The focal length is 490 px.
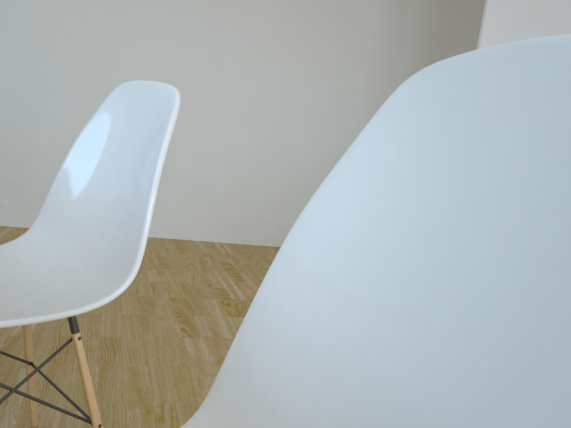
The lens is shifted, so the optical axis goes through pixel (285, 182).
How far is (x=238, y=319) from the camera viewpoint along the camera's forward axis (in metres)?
2.21

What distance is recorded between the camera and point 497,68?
0.33 m

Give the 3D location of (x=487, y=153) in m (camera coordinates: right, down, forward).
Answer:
(0.13, -0.02, 0.32)

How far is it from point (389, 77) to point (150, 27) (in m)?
1.87

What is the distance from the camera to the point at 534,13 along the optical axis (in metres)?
2.69

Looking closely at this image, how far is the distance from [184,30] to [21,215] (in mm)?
1639

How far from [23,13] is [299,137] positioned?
79.1 inches

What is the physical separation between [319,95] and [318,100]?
45 millimetres

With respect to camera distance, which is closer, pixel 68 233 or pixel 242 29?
pixel 68 233

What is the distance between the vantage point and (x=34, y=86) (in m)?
3.14

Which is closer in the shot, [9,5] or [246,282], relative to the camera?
[246,282]

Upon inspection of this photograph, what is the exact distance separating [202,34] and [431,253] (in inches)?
132

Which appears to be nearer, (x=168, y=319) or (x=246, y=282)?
(x=168, y=319)

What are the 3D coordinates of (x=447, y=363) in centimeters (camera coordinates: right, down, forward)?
(9, 11, 29)

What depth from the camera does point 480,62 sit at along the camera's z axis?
349 mm

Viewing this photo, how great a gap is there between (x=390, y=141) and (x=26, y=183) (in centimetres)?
329

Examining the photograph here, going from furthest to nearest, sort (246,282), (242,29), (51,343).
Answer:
(242,29)
(246,282)
(51,343)

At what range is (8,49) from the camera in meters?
3.06

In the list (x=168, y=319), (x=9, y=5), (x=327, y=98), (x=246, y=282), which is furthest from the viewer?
(x=327, y=98)

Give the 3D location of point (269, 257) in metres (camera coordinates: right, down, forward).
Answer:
(-0.11, 0.52, 3.46)

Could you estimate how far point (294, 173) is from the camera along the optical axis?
3804 millimetres

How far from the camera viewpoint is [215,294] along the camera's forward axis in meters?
2.49

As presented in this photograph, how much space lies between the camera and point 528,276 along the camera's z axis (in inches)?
10.1
